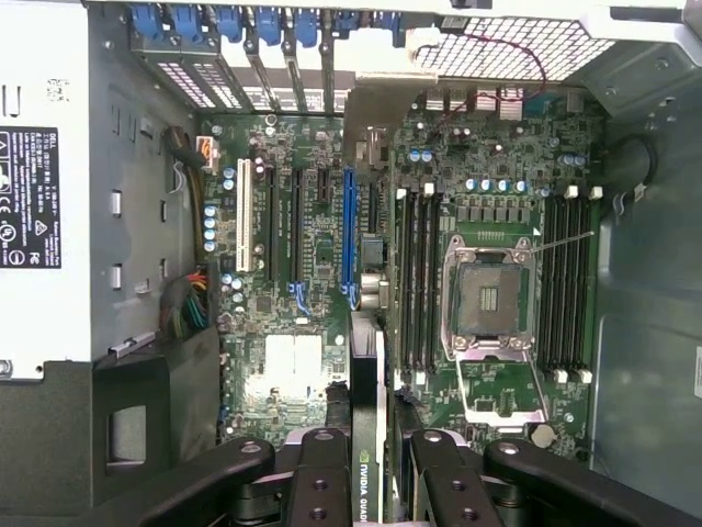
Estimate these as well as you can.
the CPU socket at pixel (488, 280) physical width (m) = 0.076
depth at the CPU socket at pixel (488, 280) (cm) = 35.4
